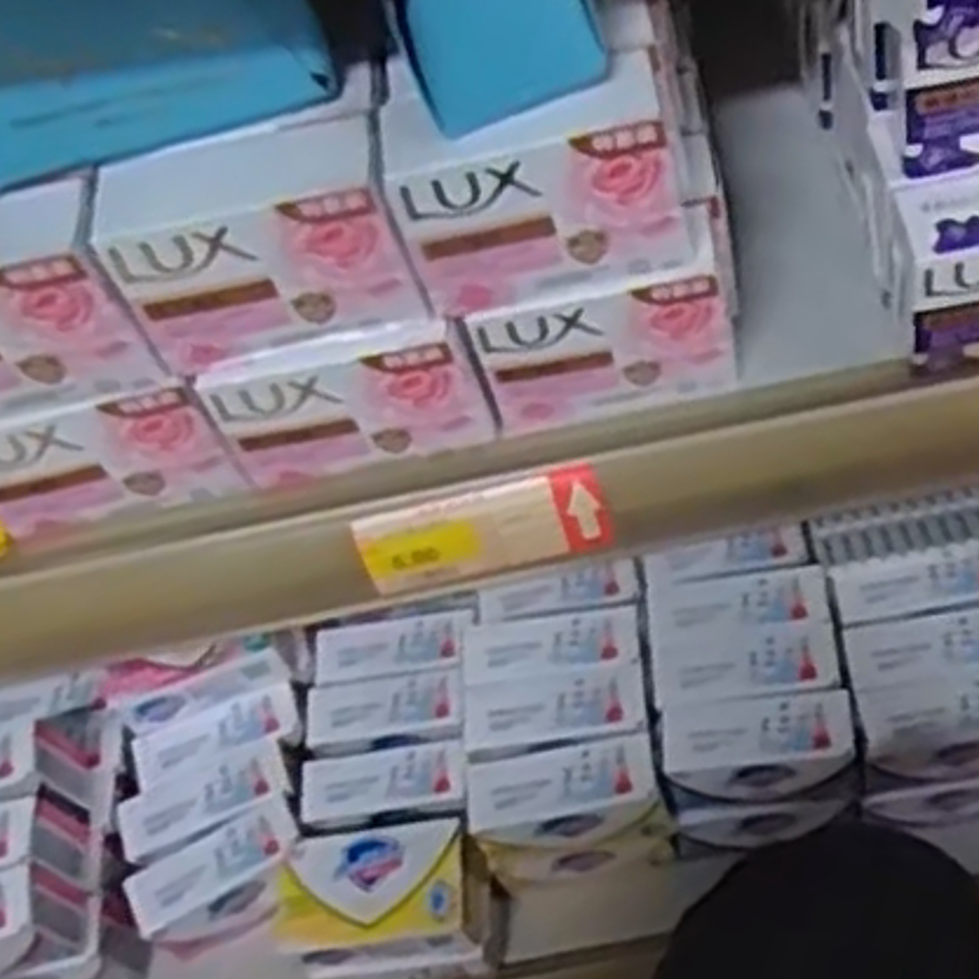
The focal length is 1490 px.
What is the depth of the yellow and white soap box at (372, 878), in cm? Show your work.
Edge pixels: (277, 901), (466, 874)
True span ≈ 10.3 cm
Span in the image = √((466 - 277)² + (901 - 874)²) = 191 px
Depth = focal length · true span / span in the image = 1490 · 10.3 / 191 = 80.4 cm
